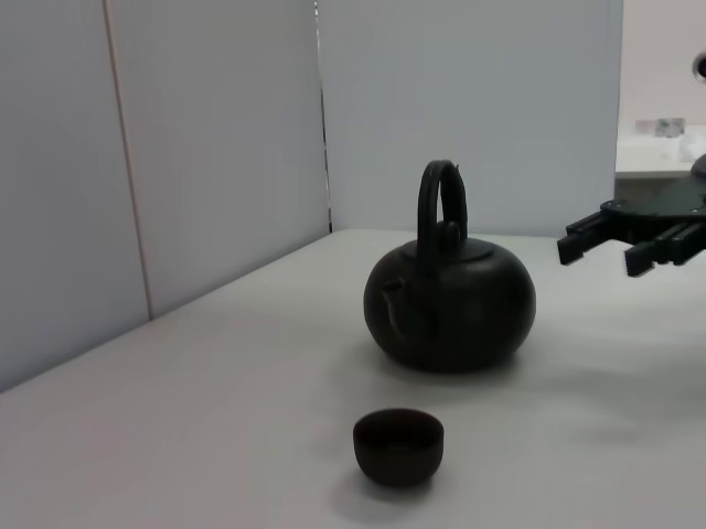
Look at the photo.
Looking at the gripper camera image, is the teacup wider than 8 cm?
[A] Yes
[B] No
[B]
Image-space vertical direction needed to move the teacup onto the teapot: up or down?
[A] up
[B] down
[A]
